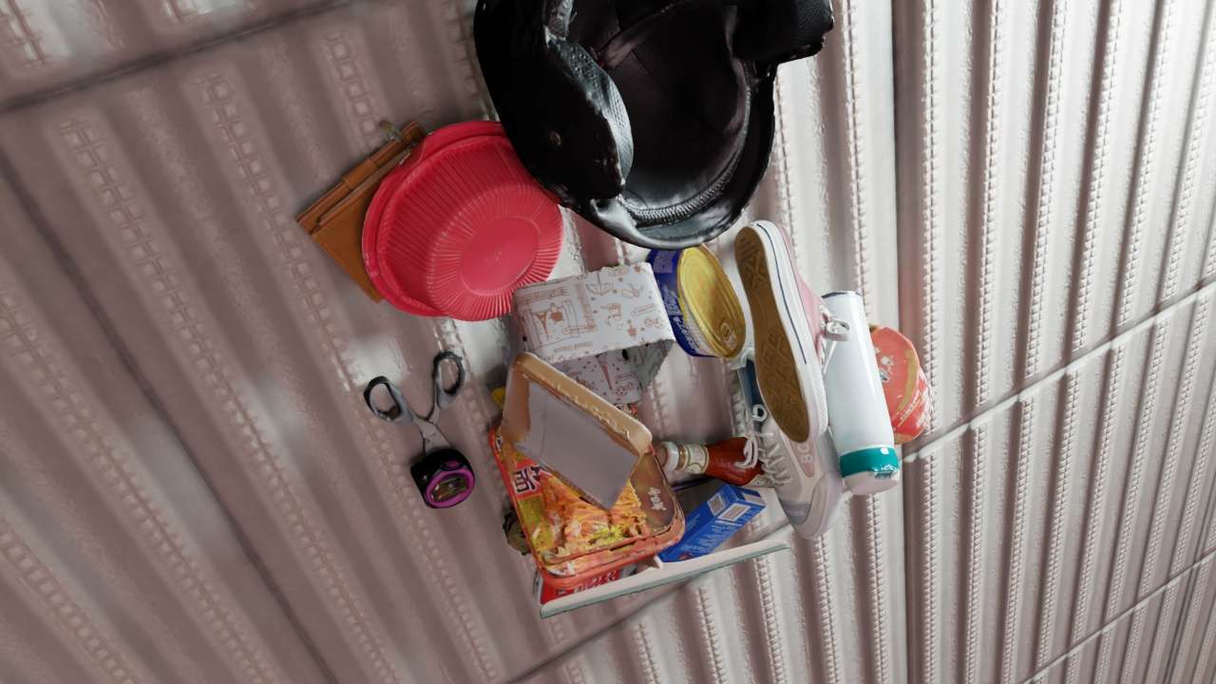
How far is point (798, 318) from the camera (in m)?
0.88
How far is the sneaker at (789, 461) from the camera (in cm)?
99.5
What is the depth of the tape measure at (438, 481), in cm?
87.3
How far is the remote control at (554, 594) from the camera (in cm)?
105.2
